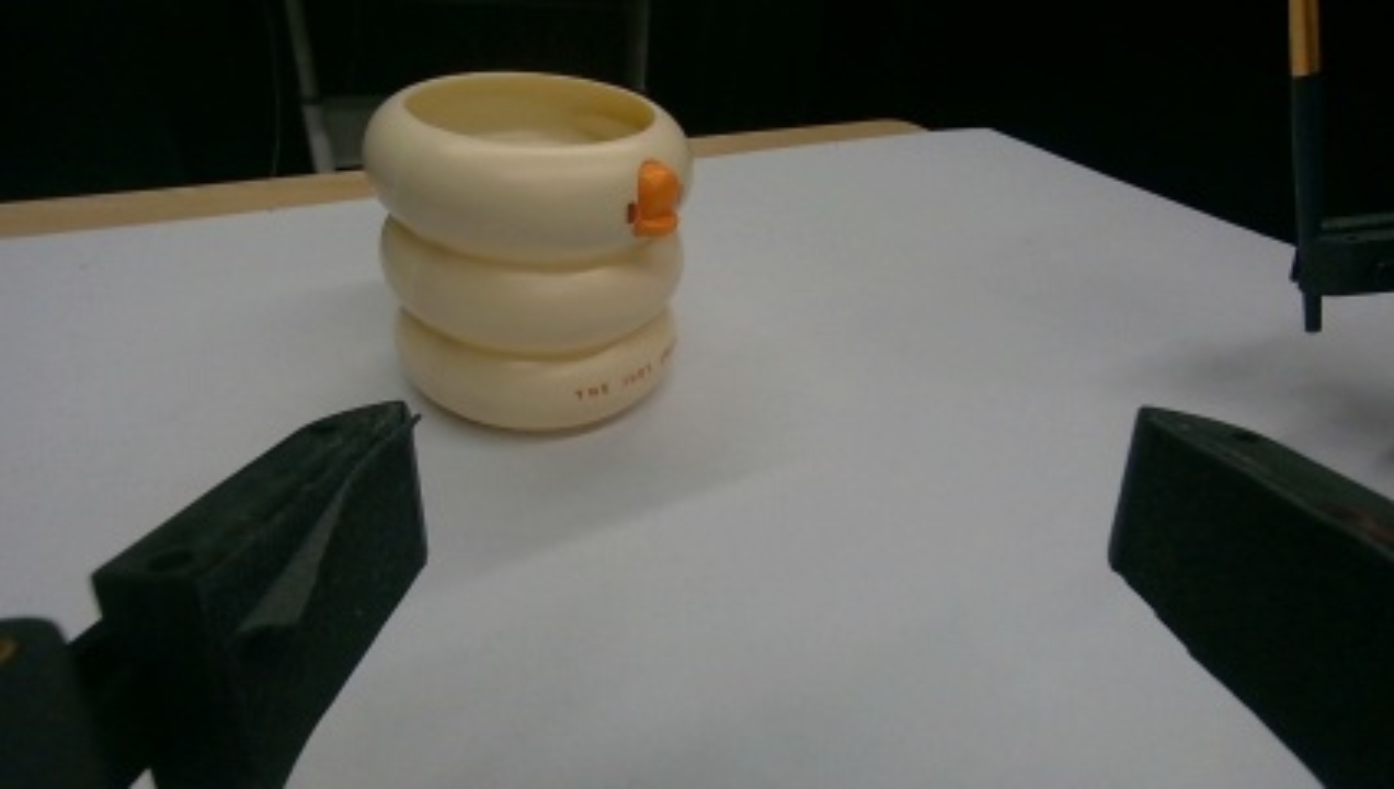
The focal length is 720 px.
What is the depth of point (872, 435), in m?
0.271
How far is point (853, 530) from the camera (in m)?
0.230
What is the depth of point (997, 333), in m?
0.347
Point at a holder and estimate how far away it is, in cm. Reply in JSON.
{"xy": [530, 248], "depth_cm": 20.5}
